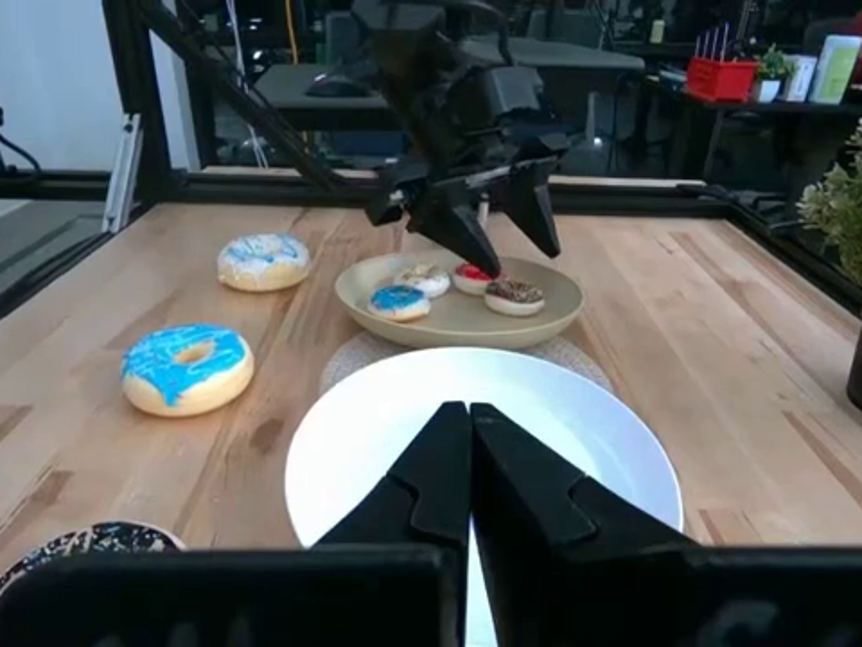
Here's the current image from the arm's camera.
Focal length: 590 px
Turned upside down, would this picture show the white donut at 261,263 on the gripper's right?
yes

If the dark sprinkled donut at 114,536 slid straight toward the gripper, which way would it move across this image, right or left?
right

